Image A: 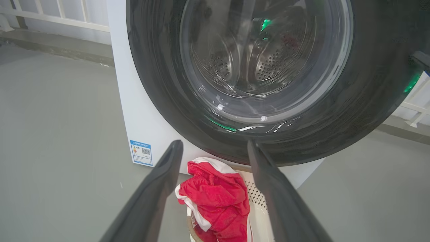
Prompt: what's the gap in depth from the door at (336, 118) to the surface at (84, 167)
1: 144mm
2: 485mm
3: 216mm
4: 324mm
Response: 3

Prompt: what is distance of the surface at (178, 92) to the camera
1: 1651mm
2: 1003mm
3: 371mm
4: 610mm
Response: 3

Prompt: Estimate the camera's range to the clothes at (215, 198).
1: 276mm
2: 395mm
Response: 2

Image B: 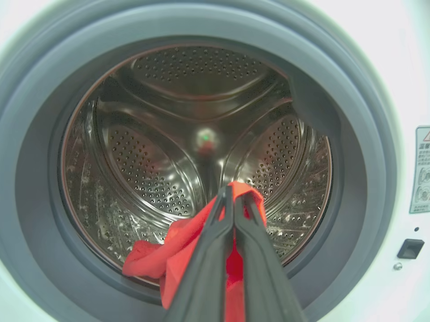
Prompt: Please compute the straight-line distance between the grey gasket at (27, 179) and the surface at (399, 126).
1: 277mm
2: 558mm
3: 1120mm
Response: 1

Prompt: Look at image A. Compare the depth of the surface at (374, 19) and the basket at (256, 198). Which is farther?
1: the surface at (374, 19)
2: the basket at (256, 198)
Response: 2

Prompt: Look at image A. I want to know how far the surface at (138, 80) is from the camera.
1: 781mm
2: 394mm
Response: 2

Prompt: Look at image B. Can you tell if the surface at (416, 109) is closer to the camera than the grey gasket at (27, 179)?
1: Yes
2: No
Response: 1

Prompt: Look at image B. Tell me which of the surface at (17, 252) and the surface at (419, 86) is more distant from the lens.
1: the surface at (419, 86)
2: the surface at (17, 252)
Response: 2

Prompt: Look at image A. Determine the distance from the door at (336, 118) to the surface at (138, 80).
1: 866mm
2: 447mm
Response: 2

